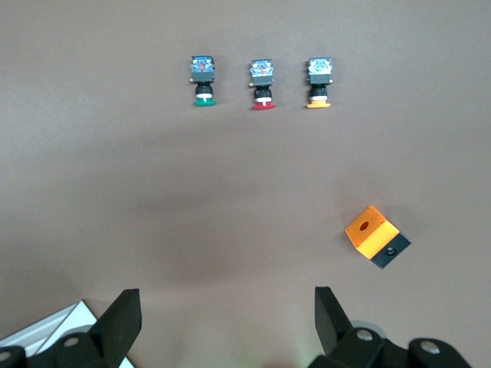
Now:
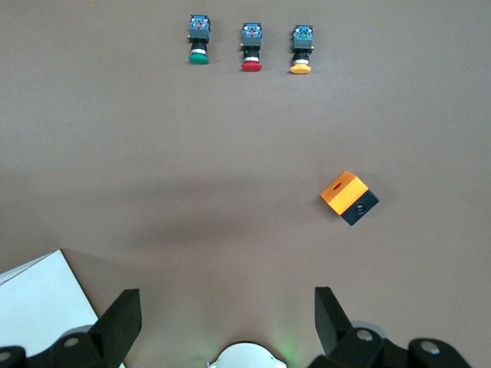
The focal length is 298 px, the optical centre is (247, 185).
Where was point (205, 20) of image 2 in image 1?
[209, 60]
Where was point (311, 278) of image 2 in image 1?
hidden
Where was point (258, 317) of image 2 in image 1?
[286, 348]
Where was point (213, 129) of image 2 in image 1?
[227, 174]
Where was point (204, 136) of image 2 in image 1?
[217, 180]
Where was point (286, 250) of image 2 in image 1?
[311, 286]
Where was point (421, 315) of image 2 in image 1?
[453, 338]
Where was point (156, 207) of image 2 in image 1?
[174, 254]
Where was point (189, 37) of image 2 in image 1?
[192, 80]
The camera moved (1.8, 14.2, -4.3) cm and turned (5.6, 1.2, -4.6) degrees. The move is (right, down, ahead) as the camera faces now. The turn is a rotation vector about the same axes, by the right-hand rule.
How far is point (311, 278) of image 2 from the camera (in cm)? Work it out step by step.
In image 1: hidden, so can't triangulate
Depth by eye ≈ 66.1 cm
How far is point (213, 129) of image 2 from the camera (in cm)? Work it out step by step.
In image 1: (227, 174)
Lens distortion: small
Without the rotation = (227, 174) rotated by (-5.6, -1.2, 4.6) degrees = (220, 201)
Shift in y = 201 - 129 = 72 px
Pixels from centre = 201 - 185 = 16 px
Depth = (focal length × move down - pixels from centre × move ahead) / shift = (298 × 14.2 - 16 × (-4.3)) / 72 = (4231.6 - (-68.8)) / 72 = 4300.4 / 72 = 59.7 cm
